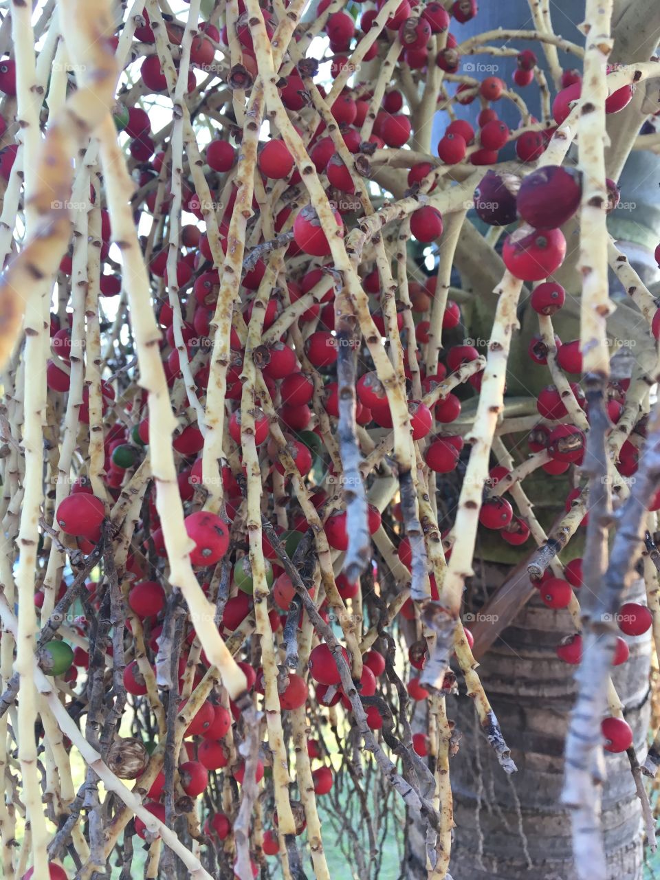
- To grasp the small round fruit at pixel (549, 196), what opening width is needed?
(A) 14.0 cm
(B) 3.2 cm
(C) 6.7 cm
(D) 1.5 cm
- (D) 1.5 cm
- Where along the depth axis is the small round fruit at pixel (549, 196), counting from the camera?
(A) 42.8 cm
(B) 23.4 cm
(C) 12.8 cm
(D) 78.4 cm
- (B) 23.4 cm
